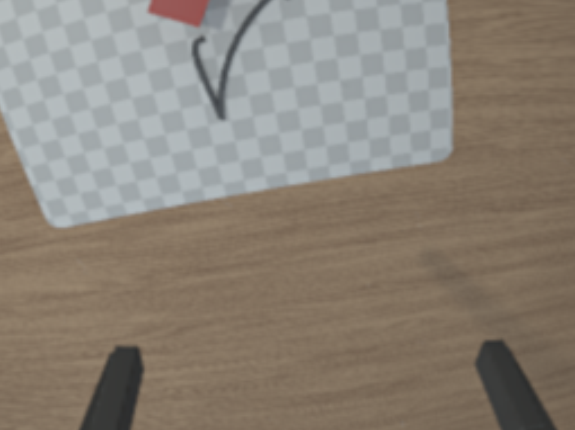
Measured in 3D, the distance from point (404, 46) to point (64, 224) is 306 mm.
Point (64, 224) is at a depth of 392 mm.
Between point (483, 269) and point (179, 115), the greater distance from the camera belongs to point (483, 269).
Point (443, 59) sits 346 mm from the camera.
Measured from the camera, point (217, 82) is 344 mm away.
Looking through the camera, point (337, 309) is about 464 mm away.
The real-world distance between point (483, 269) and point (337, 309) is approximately 147 mm.
